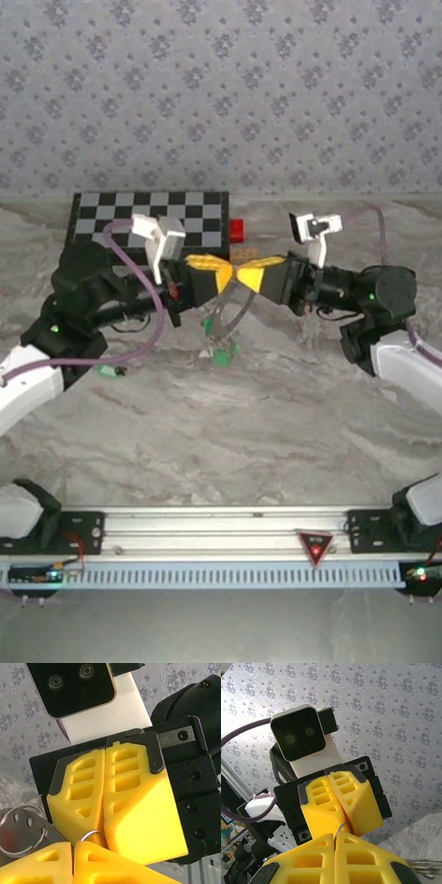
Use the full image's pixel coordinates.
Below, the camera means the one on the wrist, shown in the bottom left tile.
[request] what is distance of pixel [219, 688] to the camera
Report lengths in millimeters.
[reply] 245 millimeters
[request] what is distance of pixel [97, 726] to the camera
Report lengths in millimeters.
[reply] 182 millimeters
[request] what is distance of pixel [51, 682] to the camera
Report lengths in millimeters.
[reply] 164 millimeters
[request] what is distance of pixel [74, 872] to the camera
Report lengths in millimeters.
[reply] 73 millimeters
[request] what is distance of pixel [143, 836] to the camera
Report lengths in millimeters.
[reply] 108 millimeters
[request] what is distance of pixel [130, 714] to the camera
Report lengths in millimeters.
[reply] 181 millimeters
